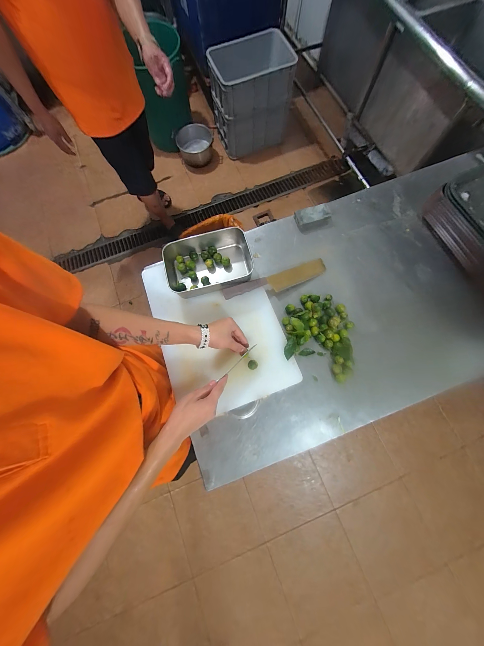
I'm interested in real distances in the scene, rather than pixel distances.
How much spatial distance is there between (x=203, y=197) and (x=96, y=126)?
983 millimetres

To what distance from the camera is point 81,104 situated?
853 mm

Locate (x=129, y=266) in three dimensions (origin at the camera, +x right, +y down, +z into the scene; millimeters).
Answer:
(-814, -411, 1513)

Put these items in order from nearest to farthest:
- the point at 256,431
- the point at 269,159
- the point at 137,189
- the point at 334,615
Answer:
the point at 256,431 → the point at 334,615 → the point at 137,189 → the point at 269,159

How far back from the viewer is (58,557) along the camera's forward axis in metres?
0.211

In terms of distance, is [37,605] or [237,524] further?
[237,524]

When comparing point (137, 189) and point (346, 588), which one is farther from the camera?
point (137, 189)

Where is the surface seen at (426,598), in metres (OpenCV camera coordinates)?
(0.999, 1.489, 1.128)

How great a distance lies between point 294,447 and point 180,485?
1.051m

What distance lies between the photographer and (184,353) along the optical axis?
0.531 meters

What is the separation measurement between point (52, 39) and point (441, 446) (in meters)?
2.576

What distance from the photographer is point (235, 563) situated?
1.117 meters

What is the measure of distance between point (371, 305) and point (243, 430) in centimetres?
47.3

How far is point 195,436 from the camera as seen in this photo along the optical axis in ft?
1.624

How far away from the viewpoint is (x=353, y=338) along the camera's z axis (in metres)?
0.550

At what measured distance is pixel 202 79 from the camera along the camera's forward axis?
1.768 m

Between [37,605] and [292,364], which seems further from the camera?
[292,364]

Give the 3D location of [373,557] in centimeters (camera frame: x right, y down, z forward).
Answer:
(66.1, 118.0, 105.0)

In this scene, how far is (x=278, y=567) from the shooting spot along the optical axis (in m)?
1.096

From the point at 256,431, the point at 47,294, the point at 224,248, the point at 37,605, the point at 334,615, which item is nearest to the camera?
the point at 37,605

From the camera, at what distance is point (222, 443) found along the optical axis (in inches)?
19.46

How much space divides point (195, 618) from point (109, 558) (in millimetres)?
531

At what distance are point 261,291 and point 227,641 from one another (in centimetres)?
169.6
